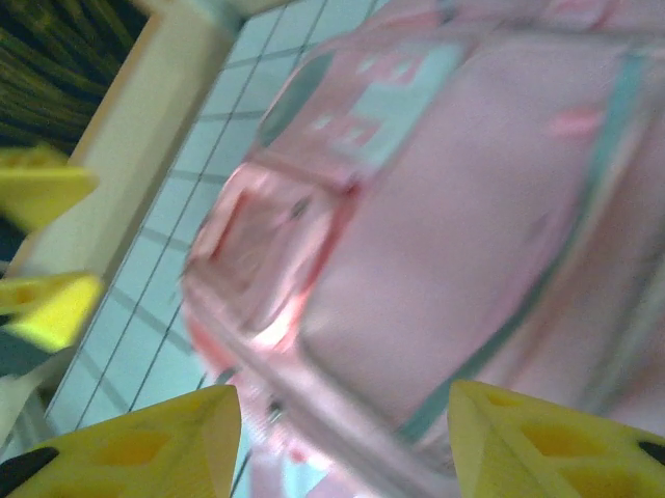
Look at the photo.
Q: how far between point 189,356 and the blurred bag at pixel 448,239
A: 0.335 metres.
Q: How far away from the viewer does the blurred bag at pixel 448,239 sit?
A: 0.202 metres.
Q: Identify the one closer to the camera: point 280,279 or point 151,93.
A: Point 280,279.
